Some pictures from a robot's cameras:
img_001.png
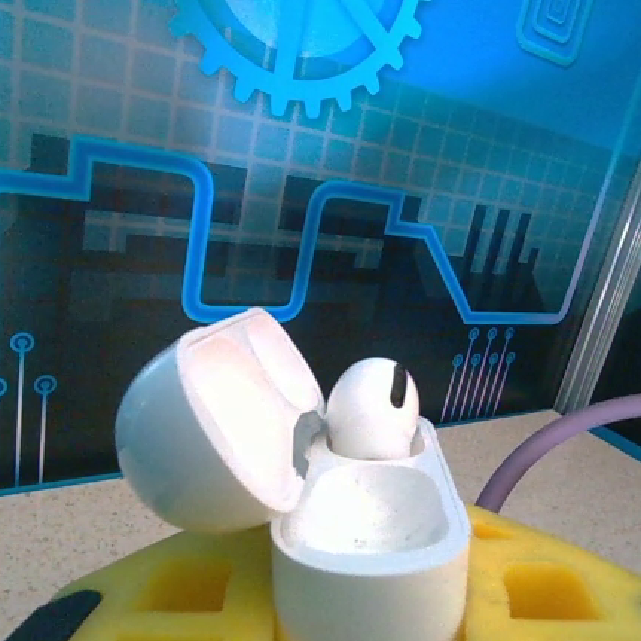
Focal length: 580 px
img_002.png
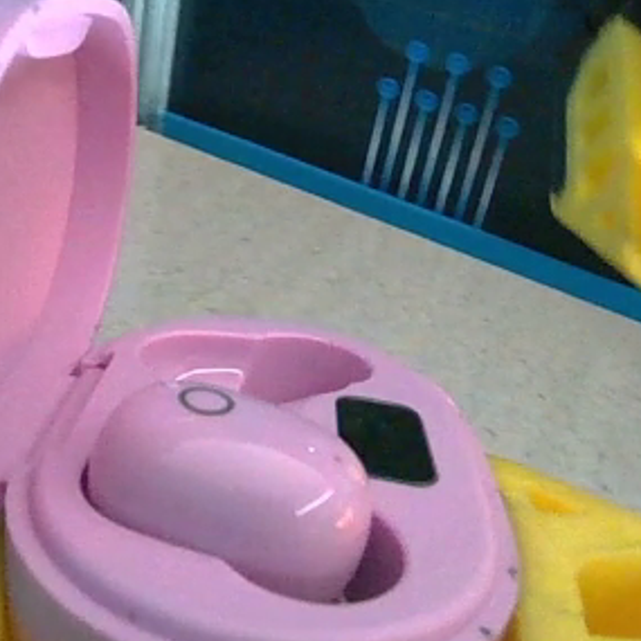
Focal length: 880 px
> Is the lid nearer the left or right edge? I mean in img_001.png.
left
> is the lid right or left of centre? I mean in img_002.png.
left
